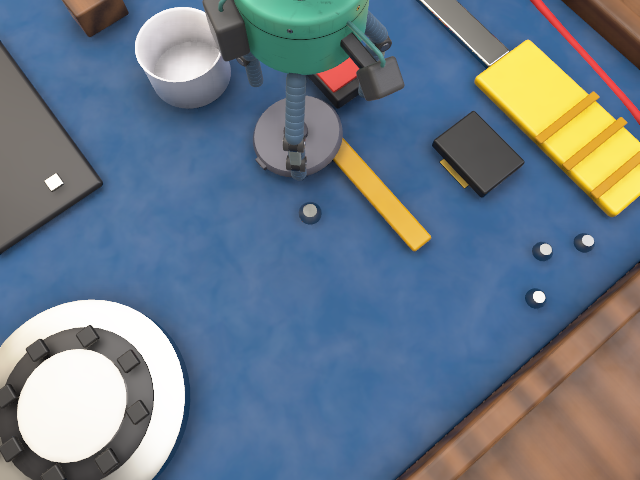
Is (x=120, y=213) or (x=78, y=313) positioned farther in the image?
(x=120, y=213)

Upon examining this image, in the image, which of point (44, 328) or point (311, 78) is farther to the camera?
point (311, 78)

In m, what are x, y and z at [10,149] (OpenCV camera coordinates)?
(-0.330, -0.097, 0.558)

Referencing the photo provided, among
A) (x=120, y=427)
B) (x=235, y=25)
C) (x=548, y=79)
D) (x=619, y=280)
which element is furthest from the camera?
(x=548, y=79)

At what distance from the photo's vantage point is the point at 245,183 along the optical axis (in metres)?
0.557

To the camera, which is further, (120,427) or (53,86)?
(53,86)

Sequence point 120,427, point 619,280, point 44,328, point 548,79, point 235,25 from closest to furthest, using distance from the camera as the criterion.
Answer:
point 235,25 < point 120,427 < point 44,328 < point 619,280 < point 548,79

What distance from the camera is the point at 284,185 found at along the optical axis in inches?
21.89

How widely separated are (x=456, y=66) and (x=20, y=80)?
0.491m

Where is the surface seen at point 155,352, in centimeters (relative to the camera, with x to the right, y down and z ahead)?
(-15.1, 10.4, 48.1)

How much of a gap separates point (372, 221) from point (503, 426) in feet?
0.750

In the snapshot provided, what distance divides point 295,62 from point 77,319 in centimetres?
31.2

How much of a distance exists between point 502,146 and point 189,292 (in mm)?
358

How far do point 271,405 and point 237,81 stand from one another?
1.161ft

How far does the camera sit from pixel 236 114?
0.581m

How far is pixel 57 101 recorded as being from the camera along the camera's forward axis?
1.922ft

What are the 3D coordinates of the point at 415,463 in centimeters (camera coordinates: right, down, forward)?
(8.7, 20.4, 47.7)

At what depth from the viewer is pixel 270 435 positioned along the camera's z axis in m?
0.484

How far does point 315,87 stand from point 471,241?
243 mm

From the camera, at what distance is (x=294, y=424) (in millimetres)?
486

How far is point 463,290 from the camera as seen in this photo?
0.523 m

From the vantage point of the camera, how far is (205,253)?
21.04 inches

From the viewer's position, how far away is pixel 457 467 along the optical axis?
1.478 feet
